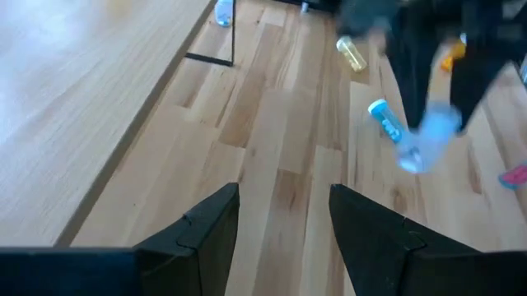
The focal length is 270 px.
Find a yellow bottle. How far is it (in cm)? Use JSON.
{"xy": [347, 48], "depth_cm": 45.9}
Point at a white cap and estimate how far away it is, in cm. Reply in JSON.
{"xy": [381, 101], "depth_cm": 38.0}
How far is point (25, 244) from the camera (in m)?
0.13
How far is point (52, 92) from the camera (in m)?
0.18
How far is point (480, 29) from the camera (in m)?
0.19
